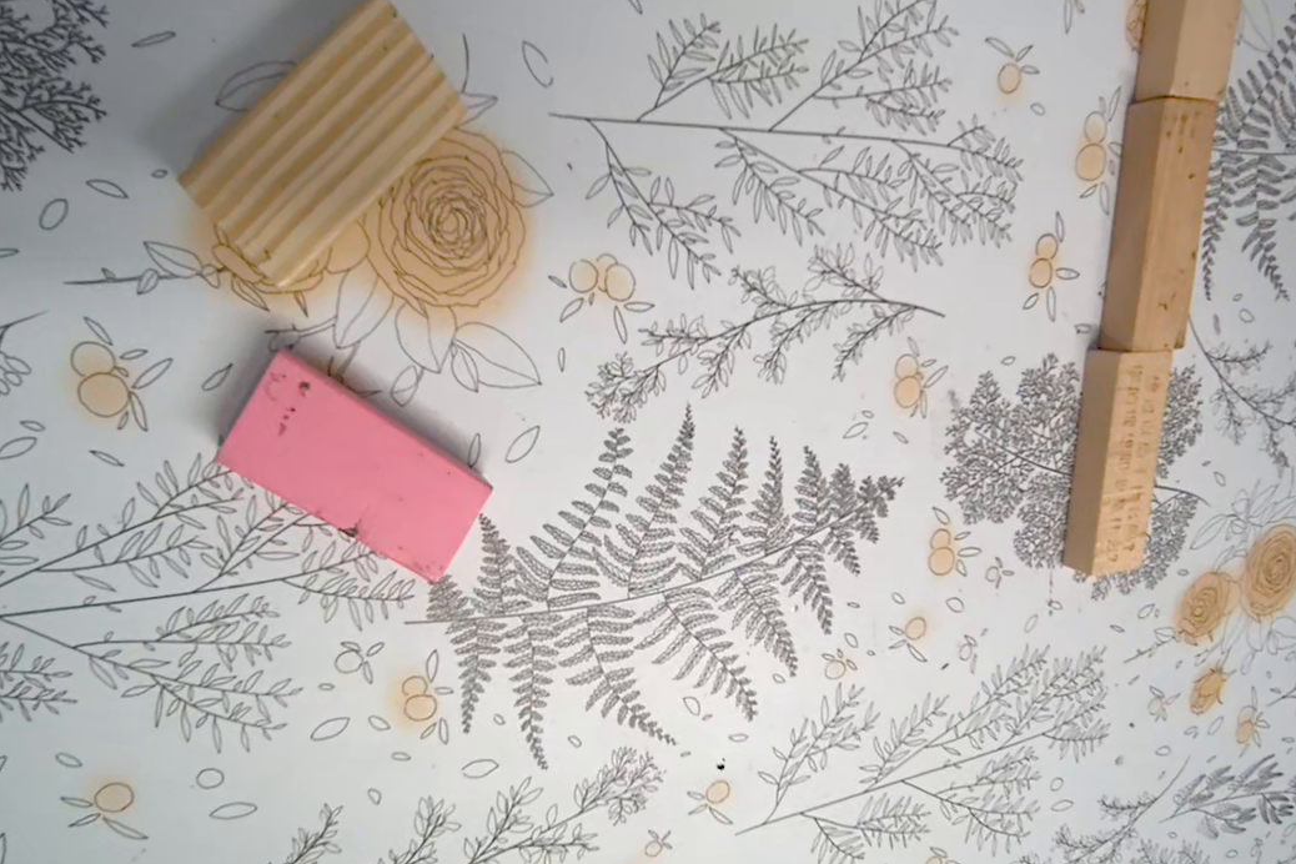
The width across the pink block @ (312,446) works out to 1 in.
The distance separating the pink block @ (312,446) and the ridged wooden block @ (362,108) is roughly 3 in.
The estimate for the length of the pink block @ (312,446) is 2 in.
